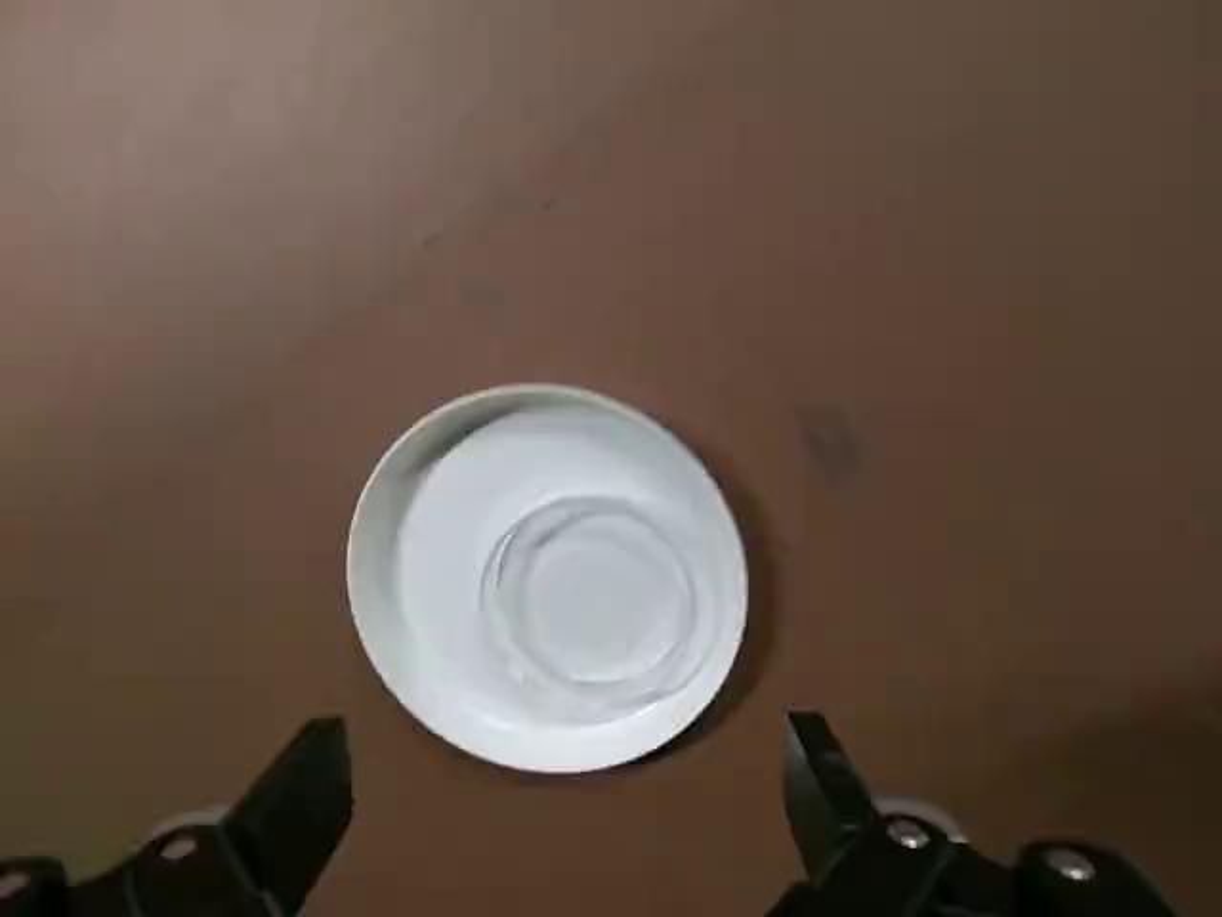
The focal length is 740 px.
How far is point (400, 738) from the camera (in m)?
0.381
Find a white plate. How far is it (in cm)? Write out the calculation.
Location: (548, 568)
Edges: (348, 578), (745, 578)
Span in the image = 745 - 348 = 397 px
Physical span ≈ 18.5 cm
Depth = focal length · physical span / span in the image = 740 · 18.5 / 397 = 34.5 cm
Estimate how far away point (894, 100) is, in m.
0.295
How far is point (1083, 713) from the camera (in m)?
0.332
